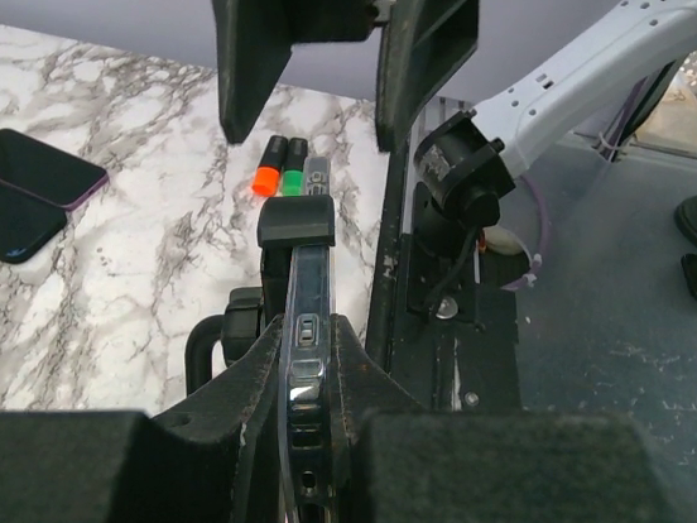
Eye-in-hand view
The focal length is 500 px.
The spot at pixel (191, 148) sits 60.3cm from the camera.
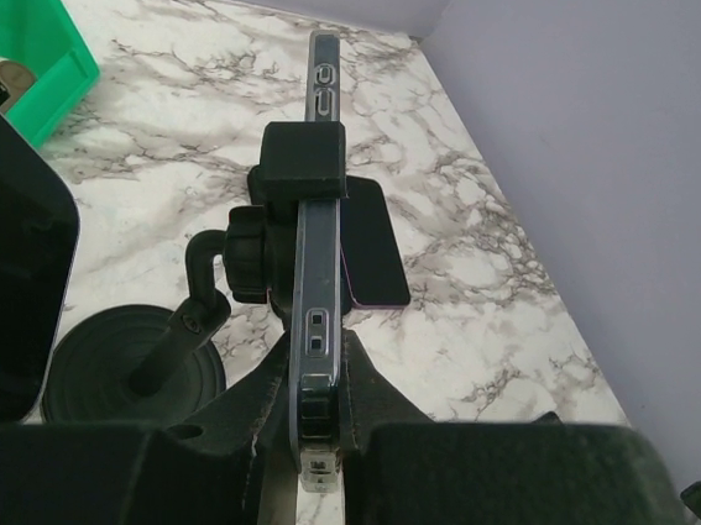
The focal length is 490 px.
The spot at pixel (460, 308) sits 52.3cm from the camera.
